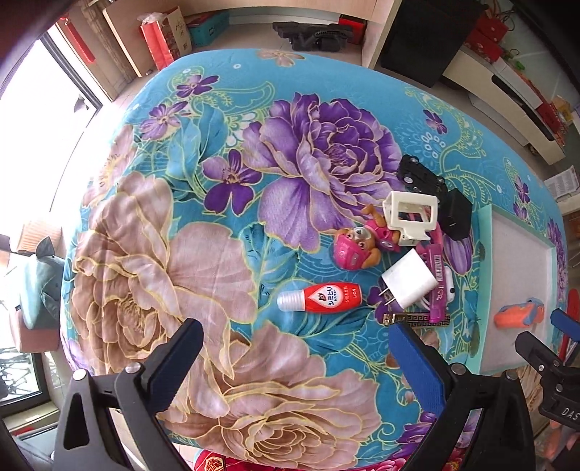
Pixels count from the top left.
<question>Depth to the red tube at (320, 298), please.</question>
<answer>19.1 centimetres</answer>
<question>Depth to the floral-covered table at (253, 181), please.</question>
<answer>22.2 centimetres</answer>
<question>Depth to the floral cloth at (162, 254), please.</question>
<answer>20.2 centimetres</answer>
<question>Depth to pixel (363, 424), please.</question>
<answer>18.9 centimetres</answer>
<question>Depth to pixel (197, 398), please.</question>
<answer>18.8 centimetres</answer>
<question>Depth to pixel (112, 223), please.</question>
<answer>19.2 centimetres</answer>
